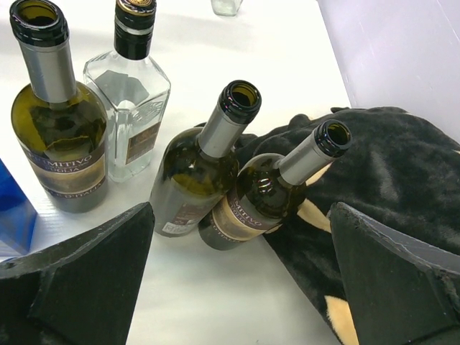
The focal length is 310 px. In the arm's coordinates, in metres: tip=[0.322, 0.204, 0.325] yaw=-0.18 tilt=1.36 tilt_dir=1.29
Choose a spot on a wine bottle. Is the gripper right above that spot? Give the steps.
Wine bottle: at (265, 197)
Going straight down, the gripper lands at: (148, 281)
Offset right in the picture ~ 0.076 m
Offset up in the picture ~ 0.061 m
Picture right, in the arm's axes = (cos(yaw), sin(yaw)) = (cos(-0.18), sin(-0.18)) = (0.984, -0.179)
Picture up, in the arm's axes = (-sin(yaw), cos(yaw)) = (0.179, 0.984)
Move = offset right * picture right + offset up * picture up = 0.076 * (0.984, -0.179) + 0.061 * (0.179, 0.984) = (0.086, 0.046) m
Target = tip + move = (0.322, 0.204) + (0.086, 0.046) = (0.408, 0.250) m
Distance to move = sqrt(0.086**2 + 0.046**2) = 0.098 m
Lined up (within 0.02 m)? 0.098 >= 0.02, so no
